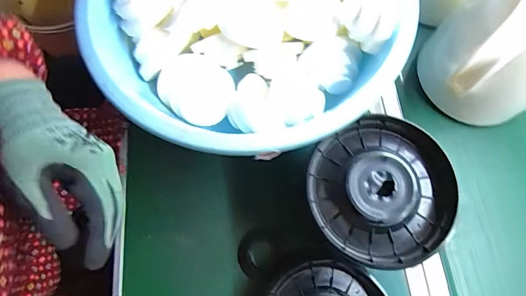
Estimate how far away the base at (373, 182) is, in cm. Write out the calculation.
Endpoints: (382, 114), (382, 270)
True size ≈ 15.4 cm
Apparent size = 270 - 114 = 156 px
Focal length ≈ 360 px
Distance = focal length * true size / apparent size = 360 * 15.4 / 156 = 35.5 cm
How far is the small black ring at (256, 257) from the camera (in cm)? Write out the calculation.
Endpoints: (257, 228), (257, 280)
True size ≈ 6.3 cm
Apparent size = 280 - 228 = 52 px
Distance = focal length * true size / apparent size = 360 * 6.3 / 52 = 43.6 cm
